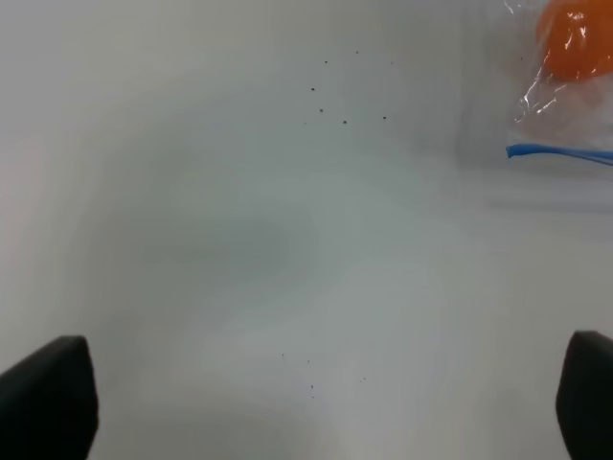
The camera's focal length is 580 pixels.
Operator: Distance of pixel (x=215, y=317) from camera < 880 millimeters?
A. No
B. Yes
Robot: B
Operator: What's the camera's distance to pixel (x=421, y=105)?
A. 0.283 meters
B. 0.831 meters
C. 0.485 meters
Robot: C
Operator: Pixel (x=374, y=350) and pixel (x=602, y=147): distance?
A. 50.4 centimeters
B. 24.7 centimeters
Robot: B
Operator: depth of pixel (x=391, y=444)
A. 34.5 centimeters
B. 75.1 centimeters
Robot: A
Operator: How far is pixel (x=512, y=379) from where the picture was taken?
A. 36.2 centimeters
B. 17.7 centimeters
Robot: A
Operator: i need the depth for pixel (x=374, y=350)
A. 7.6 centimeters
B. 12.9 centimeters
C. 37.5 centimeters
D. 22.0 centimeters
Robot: C
